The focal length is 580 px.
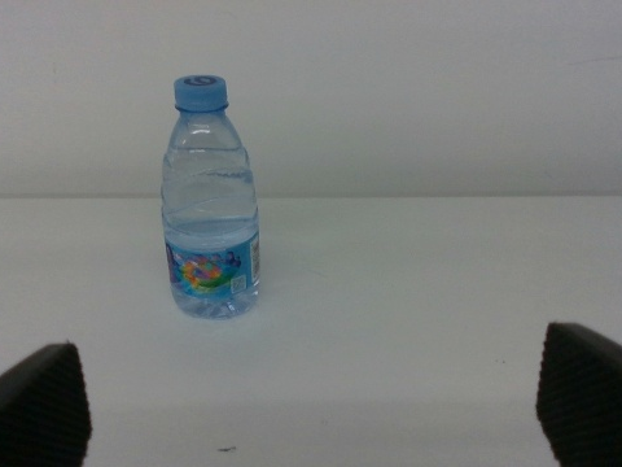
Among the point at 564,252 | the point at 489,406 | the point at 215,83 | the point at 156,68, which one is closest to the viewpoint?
the point at 215,83

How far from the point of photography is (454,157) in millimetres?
638

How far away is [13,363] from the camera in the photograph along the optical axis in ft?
1.22

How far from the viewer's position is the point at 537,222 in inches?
22.78

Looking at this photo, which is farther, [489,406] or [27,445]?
[489,406]

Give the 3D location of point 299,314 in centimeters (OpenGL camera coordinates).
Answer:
(-0.8, -6.0, -43.5)

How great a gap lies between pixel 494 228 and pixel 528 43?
18.4cm

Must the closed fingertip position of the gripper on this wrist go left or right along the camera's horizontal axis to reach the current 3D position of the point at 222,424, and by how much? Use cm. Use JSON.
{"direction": "left", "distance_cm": 5.4}

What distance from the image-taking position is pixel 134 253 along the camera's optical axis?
1.642 ft

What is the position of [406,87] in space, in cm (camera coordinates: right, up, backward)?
(9.6, 14.7, -59.6)

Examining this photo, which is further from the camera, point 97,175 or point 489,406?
point 97,175

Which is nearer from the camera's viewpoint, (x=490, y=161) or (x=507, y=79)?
(x=507, y=79)

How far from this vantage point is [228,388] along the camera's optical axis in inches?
14.41

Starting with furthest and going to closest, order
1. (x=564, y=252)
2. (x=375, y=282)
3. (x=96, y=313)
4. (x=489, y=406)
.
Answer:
(x=564, y=252) → (x=375, y=282) → (x=96, y=313) → (x=489, y=406)

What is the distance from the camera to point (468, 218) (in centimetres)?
58.0

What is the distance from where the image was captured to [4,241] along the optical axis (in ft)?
1.67

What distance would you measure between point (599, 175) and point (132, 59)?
50.8 cm

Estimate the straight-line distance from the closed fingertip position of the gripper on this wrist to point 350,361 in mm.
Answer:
281

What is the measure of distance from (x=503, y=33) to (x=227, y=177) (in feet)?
1.16

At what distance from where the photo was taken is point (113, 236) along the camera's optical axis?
52.5cm

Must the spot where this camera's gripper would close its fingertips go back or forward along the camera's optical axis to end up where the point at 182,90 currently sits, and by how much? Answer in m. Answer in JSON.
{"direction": "forward", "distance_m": 0.218}

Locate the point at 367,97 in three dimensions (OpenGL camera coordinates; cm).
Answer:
(5.7, 13.8, -59.9)

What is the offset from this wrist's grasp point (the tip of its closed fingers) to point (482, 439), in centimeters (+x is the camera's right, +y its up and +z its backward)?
(9.7, -8.6, -22.5)

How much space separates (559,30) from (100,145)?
0.47m

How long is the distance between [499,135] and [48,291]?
0.46 m

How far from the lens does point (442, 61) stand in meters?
0.58

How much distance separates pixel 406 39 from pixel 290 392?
0.37 meters
